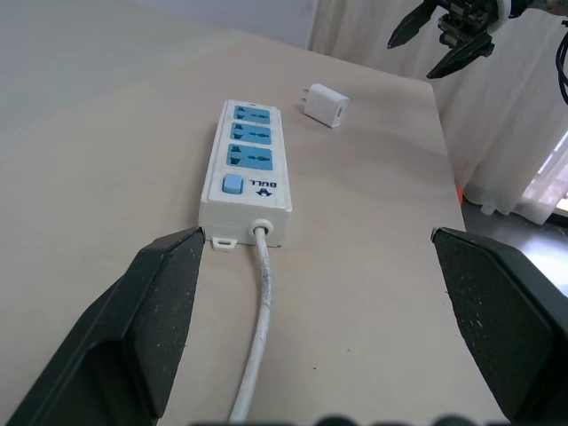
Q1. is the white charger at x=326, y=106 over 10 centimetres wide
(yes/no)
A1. No.

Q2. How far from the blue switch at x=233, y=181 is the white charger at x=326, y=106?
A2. Just about 22.5 centimetres.

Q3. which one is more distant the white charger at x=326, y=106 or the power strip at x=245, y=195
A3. Probably the white charger.

